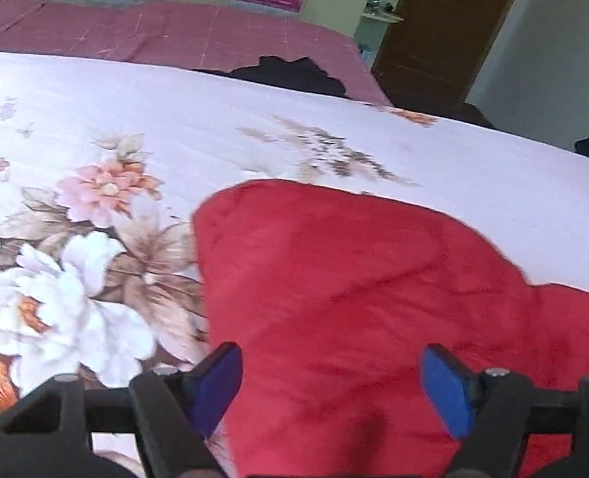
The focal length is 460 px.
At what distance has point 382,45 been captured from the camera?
2.739 m

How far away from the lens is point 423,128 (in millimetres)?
635

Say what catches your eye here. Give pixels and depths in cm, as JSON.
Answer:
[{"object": "floral bedsheet", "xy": [41, 172], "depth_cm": 35.4}, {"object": "dark garment", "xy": [295, 71], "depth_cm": 108.7}]

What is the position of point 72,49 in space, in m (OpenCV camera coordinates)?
(-0.686, -0.572, 1.181)

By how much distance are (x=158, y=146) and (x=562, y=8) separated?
2.914m

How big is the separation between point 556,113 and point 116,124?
2.680 meters

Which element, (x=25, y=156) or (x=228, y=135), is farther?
(x=228, y=135)

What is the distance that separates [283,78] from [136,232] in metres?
0.827

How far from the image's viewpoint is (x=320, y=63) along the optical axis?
143.4 centimetres

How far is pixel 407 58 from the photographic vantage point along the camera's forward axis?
2.820 meters

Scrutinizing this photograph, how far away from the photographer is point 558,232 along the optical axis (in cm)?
51.8

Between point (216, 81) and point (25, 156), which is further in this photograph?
point (216, 81)

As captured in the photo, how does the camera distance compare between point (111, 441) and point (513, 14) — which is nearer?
point (111, 441)

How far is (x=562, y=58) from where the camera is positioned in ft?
7.510

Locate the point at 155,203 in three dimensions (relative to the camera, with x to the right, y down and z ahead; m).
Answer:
(-0.115, -0.029, 0.363)

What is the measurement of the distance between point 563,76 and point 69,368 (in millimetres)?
2896

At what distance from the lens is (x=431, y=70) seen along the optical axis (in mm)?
2905

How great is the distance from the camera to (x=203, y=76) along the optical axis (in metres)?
0.563
